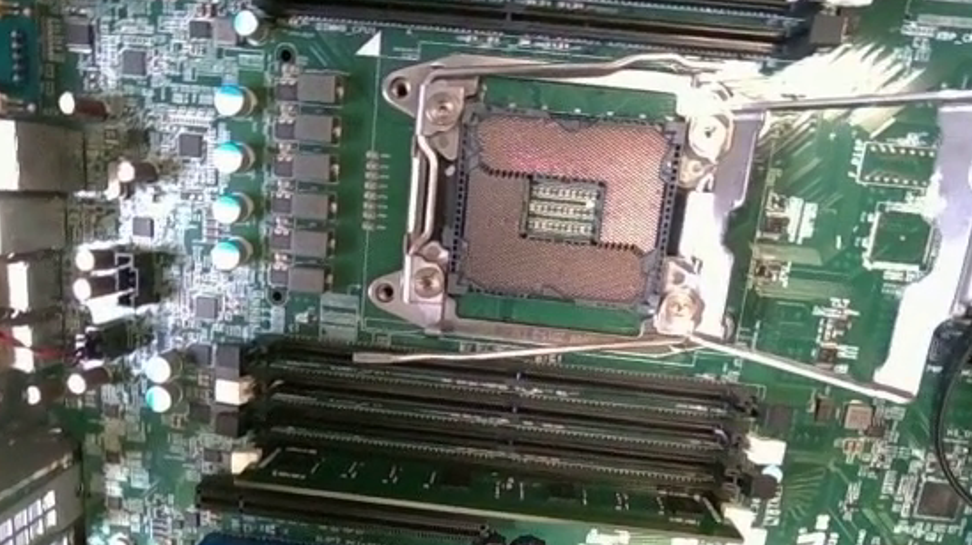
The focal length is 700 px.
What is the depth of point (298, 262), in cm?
20.0
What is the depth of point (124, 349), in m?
0.211
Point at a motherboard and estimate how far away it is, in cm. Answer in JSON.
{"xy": [886, 232], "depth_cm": 18.5}
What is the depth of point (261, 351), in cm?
19.4
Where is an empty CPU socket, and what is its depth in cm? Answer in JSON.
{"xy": [556, 204], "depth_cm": 19.0}
